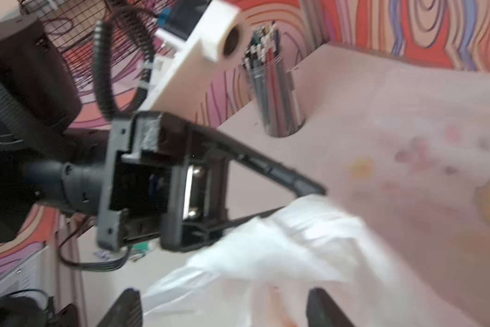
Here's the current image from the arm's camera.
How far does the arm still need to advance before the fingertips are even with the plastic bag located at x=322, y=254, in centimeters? about 3.0 centimeters
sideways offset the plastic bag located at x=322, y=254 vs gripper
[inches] right: 1.6 inches
